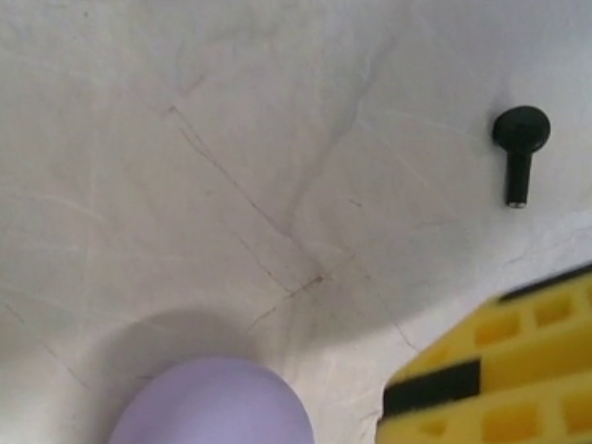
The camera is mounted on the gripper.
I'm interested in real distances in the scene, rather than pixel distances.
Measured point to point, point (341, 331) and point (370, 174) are 4 cm apart.
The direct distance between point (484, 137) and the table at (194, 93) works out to 11 cm.
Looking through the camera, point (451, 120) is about 20 cm away.
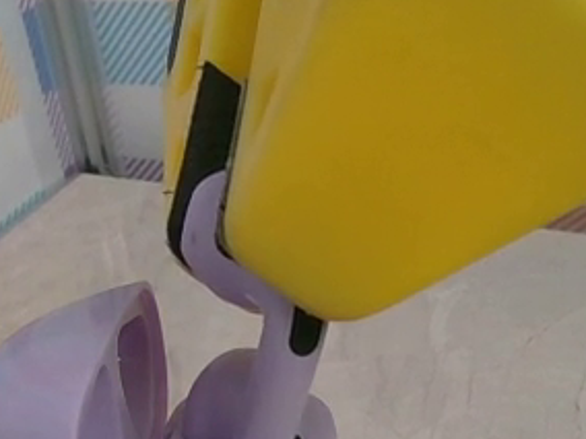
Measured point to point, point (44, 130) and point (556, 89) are 86 cm apart.
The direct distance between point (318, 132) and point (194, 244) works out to 2 cm.
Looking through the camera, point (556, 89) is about 6 cm away.
